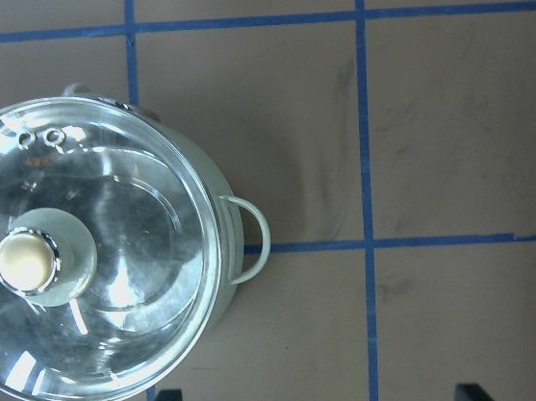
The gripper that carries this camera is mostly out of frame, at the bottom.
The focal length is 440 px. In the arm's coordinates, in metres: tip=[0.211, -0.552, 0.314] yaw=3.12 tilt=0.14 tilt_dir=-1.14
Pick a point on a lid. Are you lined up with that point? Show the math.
Lid: pixel (73, 295)
Spot straight below the gripper: (313, 295)
Error right in the picture ≈ -0.175 m
Error up in the picture ≈ 0.020 m
Picture right, in the arm's axes = (cos(yaw), sin(yaw)) = (cos(3.12), sin(3.12)) = (-1.000, 0.022)
Picture up, in the arm's axes = (-sin(yaw), cos(yaw)) = (-0.022, -1.000)
Move = error right * picture right + error up * picture up = -0.175 * (-1.000, 0.022) + 0.020 * (-0.022, -1.000) = (0.175, -0.024) m
Target = tip + move = (0.211, -0.552) + (0.175, -0.024) = (0.386, -0.576) m
Distance to move = sqrt(0.175^2 + (-0.024)^2) = 0.177 m
Lined up (within 0.02 m)? 0.177 >= 0.02, so no
